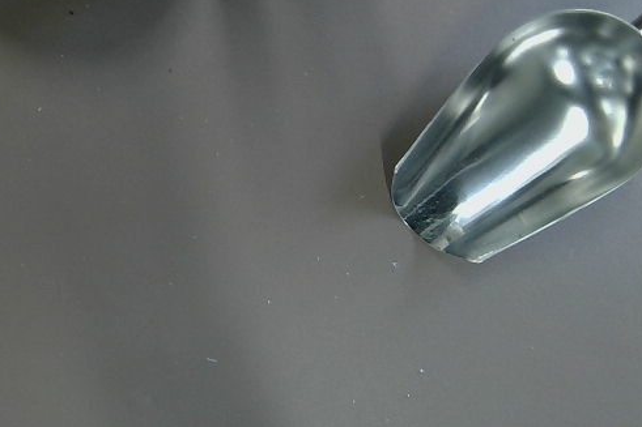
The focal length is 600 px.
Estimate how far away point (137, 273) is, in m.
0.347
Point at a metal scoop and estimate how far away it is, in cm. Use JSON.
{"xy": [534, 140], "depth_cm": 31.9}
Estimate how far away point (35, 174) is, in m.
0.347
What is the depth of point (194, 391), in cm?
34.8
